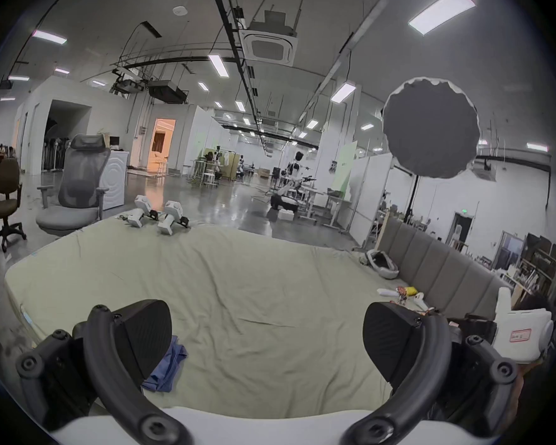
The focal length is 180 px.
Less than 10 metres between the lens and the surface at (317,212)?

Yes

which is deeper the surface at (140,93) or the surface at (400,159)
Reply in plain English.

That would be the surface at (140,93).

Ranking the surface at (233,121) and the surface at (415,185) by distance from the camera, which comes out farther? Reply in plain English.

The surface at (233,121).

